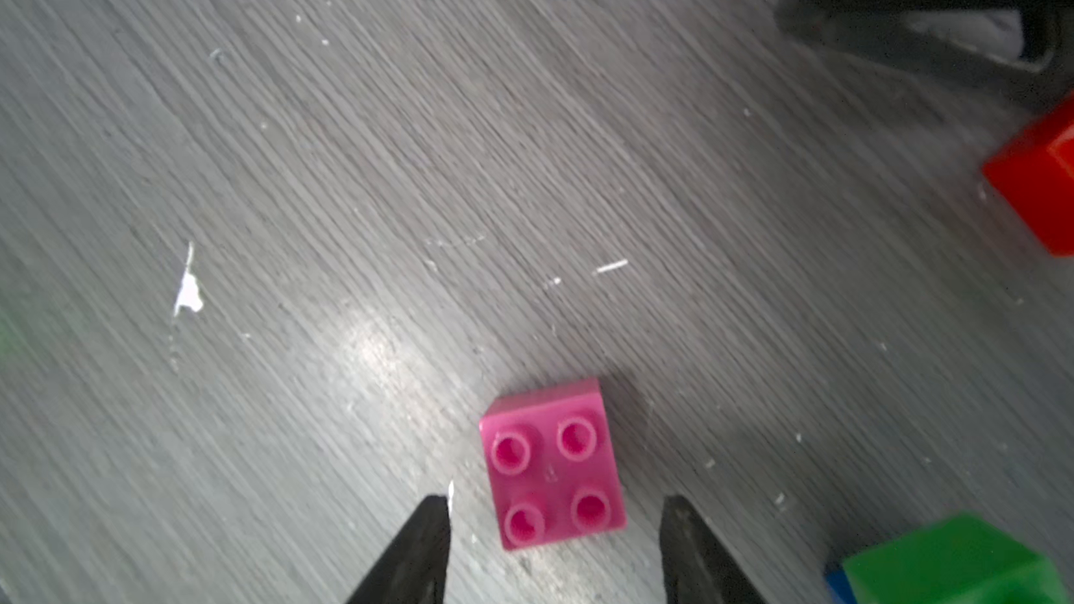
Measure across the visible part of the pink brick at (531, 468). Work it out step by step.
Actual size: about 3.0 cm
Endpoints: (488, 477), (613, 452)
Size in pixels = sqrt((613 - 488)^2 + (477 - 452)^2) = 127 px
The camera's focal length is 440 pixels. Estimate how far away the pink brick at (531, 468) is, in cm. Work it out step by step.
Distance from the camera = focal length * actual size / size in pixels = 440 * 3.0 / 127 = 10.4 cm
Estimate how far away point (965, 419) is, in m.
0.12
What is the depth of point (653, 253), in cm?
12.3
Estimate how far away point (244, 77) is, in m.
0.13
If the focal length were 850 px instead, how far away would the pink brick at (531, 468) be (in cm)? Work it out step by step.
Distance from the camera = focal length * actual size / size in pixels = 850 * 3.0 / 127 = 20.1 cm
